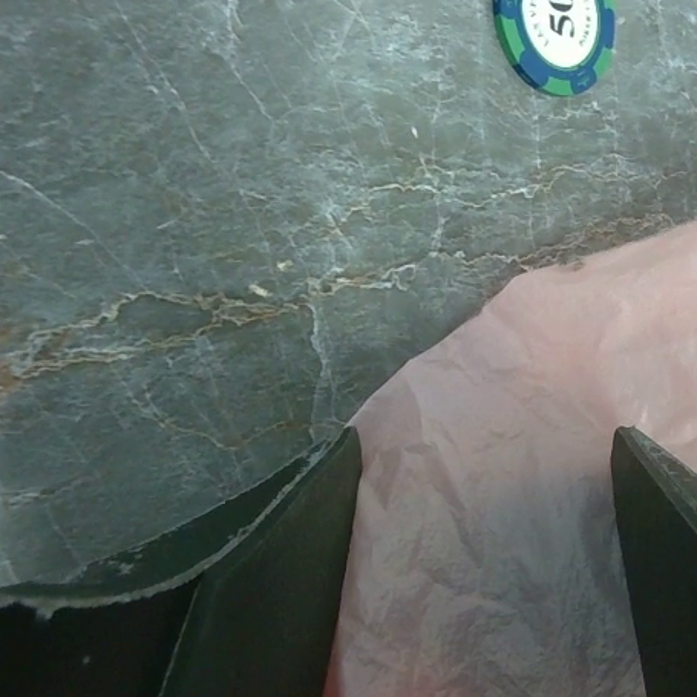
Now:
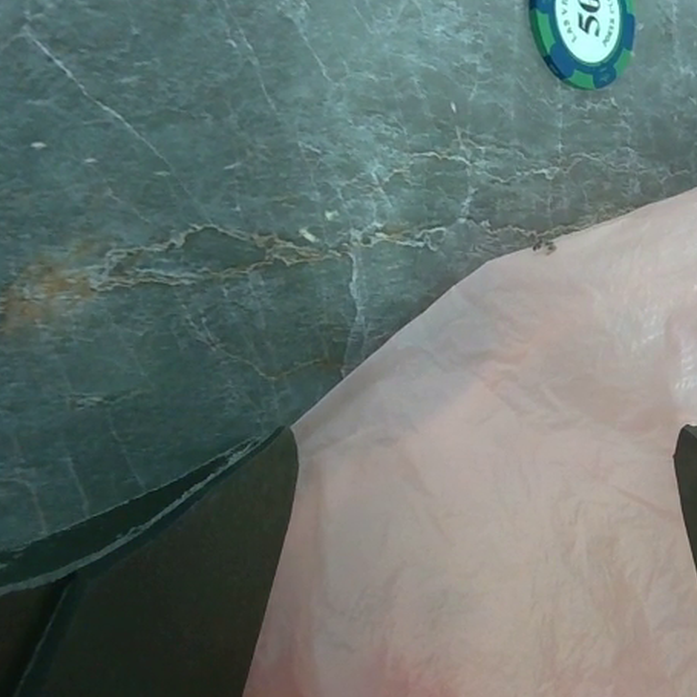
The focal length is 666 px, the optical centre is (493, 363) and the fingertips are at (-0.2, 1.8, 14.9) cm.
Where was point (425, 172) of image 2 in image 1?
[387, 206]
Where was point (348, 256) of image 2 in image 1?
[307, 308]
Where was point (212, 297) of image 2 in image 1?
[155, 370]
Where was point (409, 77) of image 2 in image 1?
[361, 104]
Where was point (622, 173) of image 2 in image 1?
[611, 183]
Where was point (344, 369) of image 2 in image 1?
[314, 427]
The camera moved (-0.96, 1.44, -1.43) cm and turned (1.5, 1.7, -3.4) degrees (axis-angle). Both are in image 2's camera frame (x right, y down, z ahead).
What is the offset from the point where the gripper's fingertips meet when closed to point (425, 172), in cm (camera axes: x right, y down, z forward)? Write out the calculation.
In image 1: (387, 206)
Lens distortion: small
With the camera's turn undone = (387, 206) rotated by (-1.5, -1.7, 3.4) degrees = (376, 217)
Parallax in x = 376 - 425 = -49 px
Pixels from centre = 376 - 493 = -117 px
Depth = (focal length · move right - pixels from centre · move ahead) / parallax = (666 · (-0.96) - (-117) · (-1.43)) / (-49) = (-639.36 - 167.31) / (-49) = -806.67 / (-49) = 16.5 cm
Right of the camera = (x - centre x) · depth / focal length = (425 - 493) · 16.5 / 666 = -1.7 cm
Down from the camera = (y - centre y) · depth / focal length = (172 - 363) · 16.5 / 666 = -4.7 cm
Offset = (right, down, depth) - fingertips = (-1.7, -4.7, 16.5) - (-0.2, 1.8, 14.9) = (-1.5, -6.5, 1.6) cm
Between the fingers? no
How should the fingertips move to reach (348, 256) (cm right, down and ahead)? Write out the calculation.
In image 1: (307, 308)
Lens distortion: small
With the camera's turn undone = (307, 308) rotated by (-1.5, -1.7, 3.4) degrees = (289, 314)
Parallax in x = 289 - 348 = -59 px
Pixels from centre = 289 - 493 = -204 px
Depth = (focal length · move right - pixels from centre · move ahead) / parallax = (666 · (-0.96) - (-204) · (-1.43)) / (-59) = (-639.36 - 291.72) / (-59) = -931.08 / (-59) = 15.8 cm
Right of the camera = (x - centre x) · depth / focal length = (348 - 493) · 15.8 / 666 = -3.4 cm
Down from the camera = (y - centre y) · depth / focal length = (256 - 363) · 15.8 / 666 = -2.5 cm
Offset = (right, down, depth) - fingertips = (-3.4, -2.5, 15.8) - (-0.2, 1.8, 14.9) = (-3.2, -4.3, 0.9) cm
Between the fingers? no
